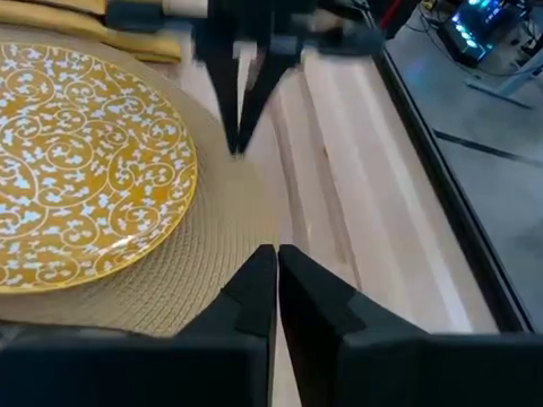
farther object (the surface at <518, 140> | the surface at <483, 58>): The surface at <483, 58>
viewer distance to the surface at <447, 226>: 40.2 centimetres
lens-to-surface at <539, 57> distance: 300.8 centimetres
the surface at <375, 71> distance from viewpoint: 57.4 centimetres
